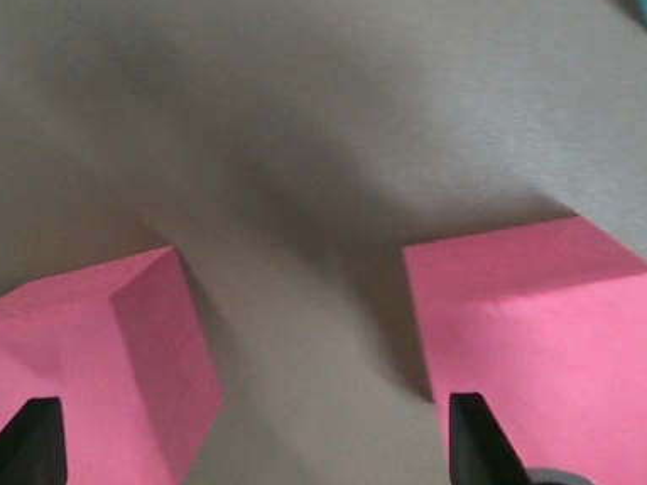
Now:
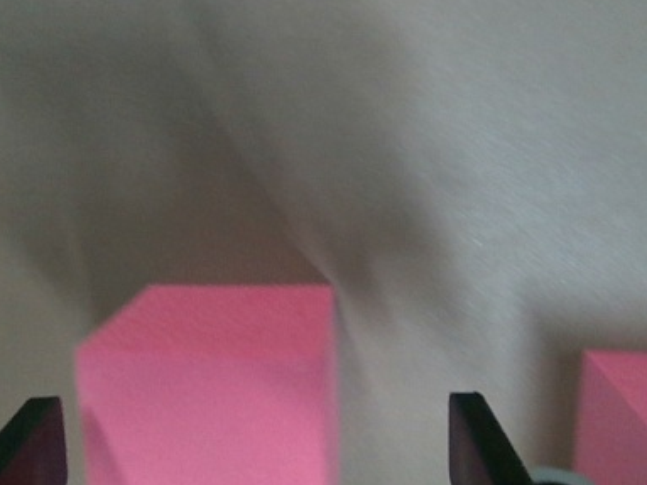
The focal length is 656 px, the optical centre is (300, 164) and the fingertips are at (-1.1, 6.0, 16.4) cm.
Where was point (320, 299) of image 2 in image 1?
[153, 257]
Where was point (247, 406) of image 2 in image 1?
[63, 353]
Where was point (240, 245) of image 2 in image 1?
[93, 232]
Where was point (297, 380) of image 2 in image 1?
[97, 320]
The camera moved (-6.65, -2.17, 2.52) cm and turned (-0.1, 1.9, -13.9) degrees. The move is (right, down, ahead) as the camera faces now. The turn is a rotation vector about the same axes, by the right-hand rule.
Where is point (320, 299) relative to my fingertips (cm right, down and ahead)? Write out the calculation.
In image 1: (153, 257)
Lens distortion: small
Without the rotation = (153, 257) rotated by (0.1, -1.9, 13.9) degrees = (112, 216)
Shift in x = 112 - 320 = -208 px
Pixels from centre = 112 - 300 = -188 px
Depth = (focal length · move right - pixels from centre · move ahead) / shift = (656 · (-6.65) - (-188) · 2.52) / (-208) = (-4362.4 - (-473.76)) / (-208) = -3888.64 / (-208) = 18.7 cm
Right of the camera = (x - centre x) · depth / focal length = (320 - 300) · 18.7 / 656 = 0.6 cm
Down from the camera = (y - centre y) · depth / focal length = (299 - 164) · 18.7 / 656 = 3.8 cm
Offset = (right, down, depth) - fingertips = (0.6, 3.8, 18.7) - (-1.1, 6.0, 16.4) = (1.7, -2.2, 2.3) cm
Would the fingertips close on that exact spot? no
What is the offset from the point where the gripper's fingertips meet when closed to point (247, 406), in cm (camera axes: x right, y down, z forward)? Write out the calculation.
In image 1: (63, 353)
Lens distortion: small
Without the rotation = (63, 353) rotated by (0.1, -1.9, 13.9) degrees = (-1, 288)
Shift in x = -1 - 247 = -248 px
Pixels from centre = -1 - 300 = -301 px
Depth = (focal length · move right - pixels from centre · move ahead) / shift = (656 · (-6.65) - (-301) · 2.52) / (-248) = (-4362.4 - (-758.52)) / (-248) = -3603.88 / (-248) = 14.5 cm
Right of the camera = (x - centre x) · depth / focal length = (247 - 300) · 14.5 / 656 = -1.2 cm
Down from the camera = (y - centre y) · depth / focal length = (406 - 164) · 14.5 / 656 = 5.3 cm
Offset = (right, down, depth) - fingertips = (-1.2, 5.3, 14.5) - (-1.1, 6.0, 16.4) = (-0.1, -0.7, -1.9) cm
Would the fingertips close on that exact spot? yes
